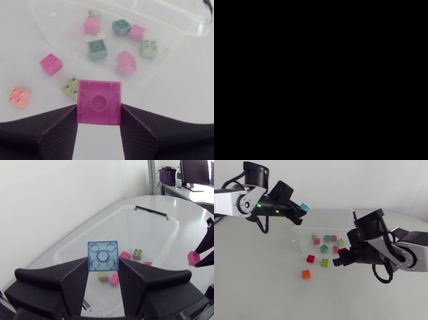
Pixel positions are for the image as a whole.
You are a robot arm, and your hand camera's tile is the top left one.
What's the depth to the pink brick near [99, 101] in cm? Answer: 10.2 centimetres, roughly.
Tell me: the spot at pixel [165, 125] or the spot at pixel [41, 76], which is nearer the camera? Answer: That would be the spot at pixel [165, 125].
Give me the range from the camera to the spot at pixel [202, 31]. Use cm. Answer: Somewhere near 10.1 centimetres.
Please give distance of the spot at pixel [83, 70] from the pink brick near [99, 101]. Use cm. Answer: It comes to 18.0 centimetres.
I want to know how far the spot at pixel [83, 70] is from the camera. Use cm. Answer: Close to 27.4 centimetres.
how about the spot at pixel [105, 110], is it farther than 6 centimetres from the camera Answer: Yes
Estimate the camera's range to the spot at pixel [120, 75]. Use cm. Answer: The camera is 26.5 centimetres from the spot at pixel [120, 75].
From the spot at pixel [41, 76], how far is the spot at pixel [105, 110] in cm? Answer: My estimate is 20.6 centimetres.
